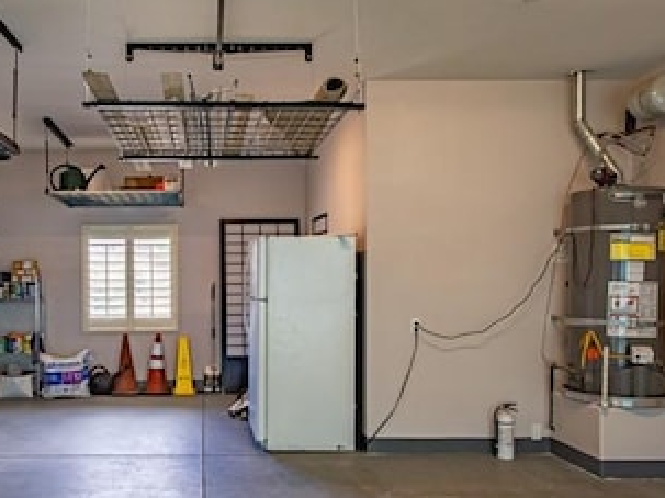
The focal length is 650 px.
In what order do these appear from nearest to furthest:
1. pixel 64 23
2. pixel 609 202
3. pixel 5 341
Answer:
pixel 64 23 < pixel 609 202 < pixel 5 341

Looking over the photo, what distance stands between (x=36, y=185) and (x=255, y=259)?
12.3 ft

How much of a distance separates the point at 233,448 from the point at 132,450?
0.80 meters

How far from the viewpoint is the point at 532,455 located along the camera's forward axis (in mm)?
5254

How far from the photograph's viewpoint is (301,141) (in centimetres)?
486

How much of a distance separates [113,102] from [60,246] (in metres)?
4.43

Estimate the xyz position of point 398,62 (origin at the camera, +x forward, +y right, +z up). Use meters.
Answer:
(4.77, 0.41, 1.28)

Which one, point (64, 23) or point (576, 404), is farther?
point (576, 404)

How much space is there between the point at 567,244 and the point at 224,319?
404cm

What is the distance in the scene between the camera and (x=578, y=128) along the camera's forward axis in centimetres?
530

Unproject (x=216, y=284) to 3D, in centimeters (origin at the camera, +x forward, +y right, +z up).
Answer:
(782, -144, -43)

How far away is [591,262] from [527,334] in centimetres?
74

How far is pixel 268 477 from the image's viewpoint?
14.2 feet

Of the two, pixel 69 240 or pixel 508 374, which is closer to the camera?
pixel 508 374

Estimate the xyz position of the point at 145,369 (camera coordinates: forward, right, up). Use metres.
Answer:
(7.57, -2.27, -1.47)

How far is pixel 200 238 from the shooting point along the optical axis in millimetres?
7787

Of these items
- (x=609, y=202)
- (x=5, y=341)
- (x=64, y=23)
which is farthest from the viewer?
(x=5, y=341)

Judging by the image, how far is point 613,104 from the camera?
5460 millimetres

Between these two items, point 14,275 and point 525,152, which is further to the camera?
point 14,275

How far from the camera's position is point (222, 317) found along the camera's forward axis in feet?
25.6

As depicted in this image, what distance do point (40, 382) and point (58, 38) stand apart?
455cm

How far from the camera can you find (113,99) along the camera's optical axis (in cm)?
359

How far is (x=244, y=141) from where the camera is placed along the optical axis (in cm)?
484
